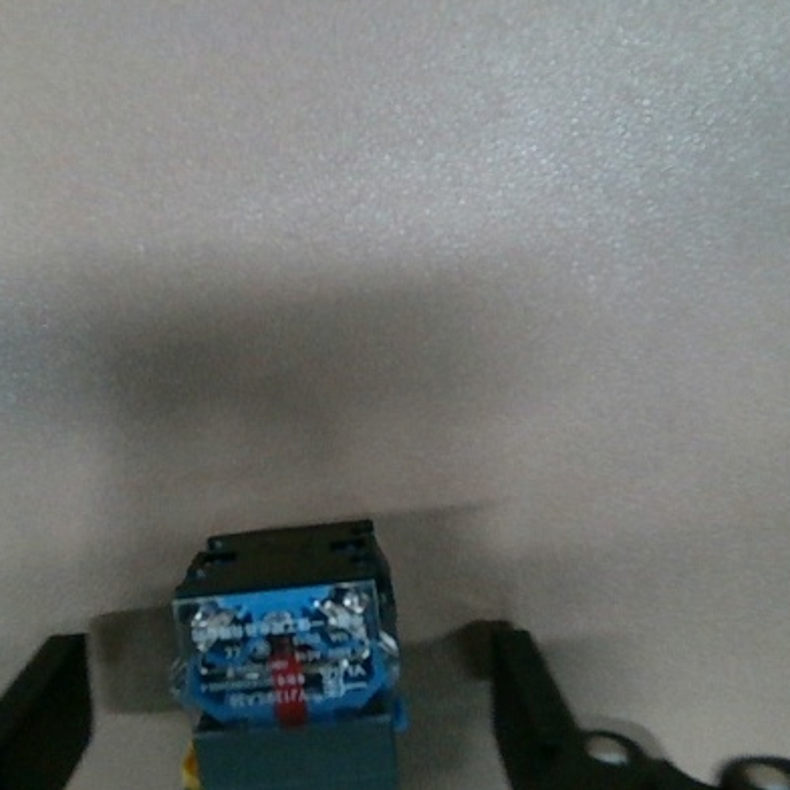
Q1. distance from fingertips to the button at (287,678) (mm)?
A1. 39 mm.

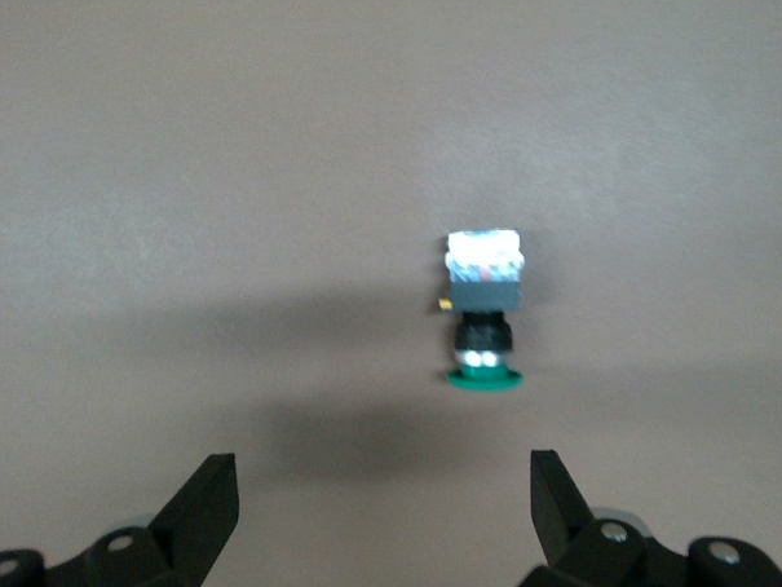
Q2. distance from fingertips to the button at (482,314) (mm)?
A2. 99 mm.

